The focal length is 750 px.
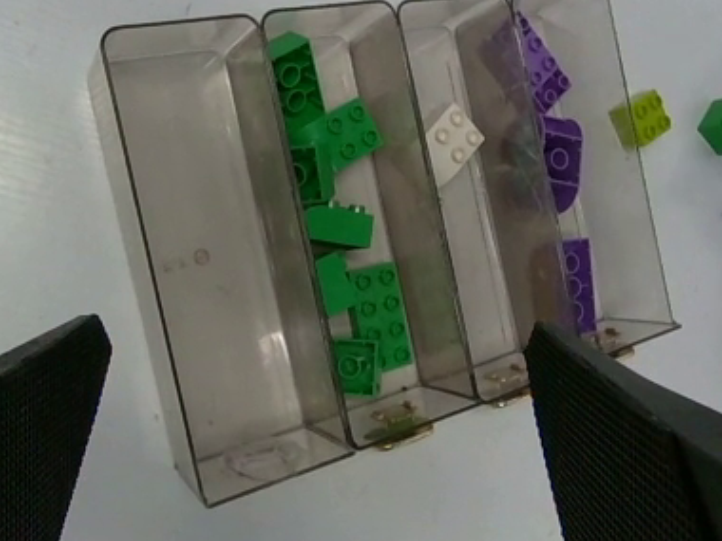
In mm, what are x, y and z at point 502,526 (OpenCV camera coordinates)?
(92, 168, 495)

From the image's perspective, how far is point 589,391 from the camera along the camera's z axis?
0.116 meters

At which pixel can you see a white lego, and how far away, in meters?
(455, 141), 0.456 meters

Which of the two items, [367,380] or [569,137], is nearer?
[367,380]

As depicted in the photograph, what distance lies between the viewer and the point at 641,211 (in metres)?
0.482

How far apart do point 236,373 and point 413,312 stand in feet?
0.365

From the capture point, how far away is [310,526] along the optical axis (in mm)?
436

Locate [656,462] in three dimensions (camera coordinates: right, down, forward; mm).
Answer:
(36, 23, 91)

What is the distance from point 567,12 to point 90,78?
306 millimetres

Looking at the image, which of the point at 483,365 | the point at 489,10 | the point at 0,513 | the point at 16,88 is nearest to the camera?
the point at 0,513

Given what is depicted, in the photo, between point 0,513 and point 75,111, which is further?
point 75,111

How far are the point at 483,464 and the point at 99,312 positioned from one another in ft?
0.855

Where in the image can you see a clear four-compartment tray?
(179, 259)

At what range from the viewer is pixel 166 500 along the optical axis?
0.399m

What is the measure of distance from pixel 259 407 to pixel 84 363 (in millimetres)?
290

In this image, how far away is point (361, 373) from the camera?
42.1 cm

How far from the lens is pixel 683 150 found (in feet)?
1.874

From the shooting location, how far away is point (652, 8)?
558 millimetres

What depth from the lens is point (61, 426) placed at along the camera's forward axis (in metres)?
0.128
